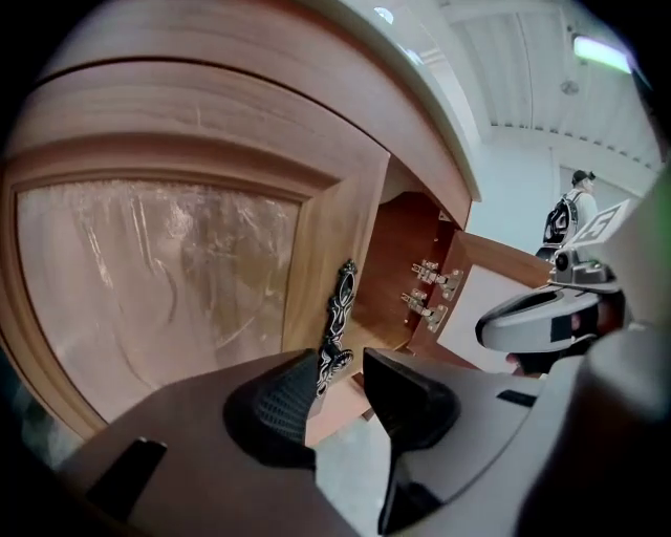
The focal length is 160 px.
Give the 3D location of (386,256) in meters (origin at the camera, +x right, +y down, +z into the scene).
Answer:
(0.132, -0.041, 0.410)

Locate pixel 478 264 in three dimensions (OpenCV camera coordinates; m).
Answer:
(0.254, -0.013, 0.229)

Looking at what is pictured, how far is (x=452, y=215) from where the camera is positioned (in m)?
0.198

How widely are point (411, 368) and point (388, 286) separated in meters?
0.357

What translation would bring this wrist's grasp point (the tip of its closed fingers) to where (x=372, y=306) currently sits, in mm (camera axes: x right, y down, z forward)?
(95, 47, 331)

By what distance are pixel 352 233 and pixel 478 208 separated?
0.337m

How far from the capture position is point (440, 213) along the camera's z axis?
29.7cm

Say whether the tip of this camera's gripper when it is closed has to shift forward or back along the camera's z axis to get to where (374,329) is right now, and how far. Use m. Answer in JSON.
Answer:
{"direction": "forward", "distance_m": 0.229}

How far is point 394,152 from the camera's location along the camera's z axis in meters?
0.095

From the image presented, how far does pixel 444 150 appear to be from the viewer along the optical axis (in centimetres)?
13.3

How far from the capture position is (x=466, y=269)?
9.70 inches

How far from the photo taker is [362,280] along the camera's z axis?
481mm

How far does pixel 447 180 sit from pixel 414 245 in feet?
0.662

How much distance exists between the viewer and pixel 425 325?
306mm

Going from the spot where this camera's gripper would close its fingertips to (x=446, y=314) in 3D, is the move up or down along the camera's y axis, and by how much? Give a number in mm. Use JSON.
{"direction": "down", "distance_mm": 31}

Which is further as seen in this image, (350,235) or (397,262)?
(397,262)

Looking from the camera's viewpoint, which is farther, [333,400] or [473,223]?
[333,400]

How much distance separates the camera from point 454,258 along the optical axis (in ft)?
0.855

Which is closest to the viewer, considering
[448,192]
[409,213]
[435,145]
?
[435,145]

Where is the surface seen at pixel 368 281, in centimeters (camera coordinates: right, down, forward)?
(9.4, 2.9, 46.2)

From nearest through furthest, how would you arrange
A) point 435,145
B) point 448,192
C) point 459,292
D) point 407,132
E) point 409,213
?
point 407,132
point 435,145
point 448,192
point 459,292
point 409,213

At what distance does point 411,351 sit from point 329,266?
1.174 ft

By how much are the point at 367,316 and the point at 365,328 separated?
55 mm

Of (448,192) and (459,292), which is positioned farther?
(459,292)

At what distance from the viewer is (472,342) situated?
0.773 feet

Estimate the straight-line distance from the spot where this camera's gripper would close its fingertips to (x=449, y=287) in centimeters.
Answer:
26.6

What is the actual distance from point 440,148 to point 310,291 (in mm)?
198
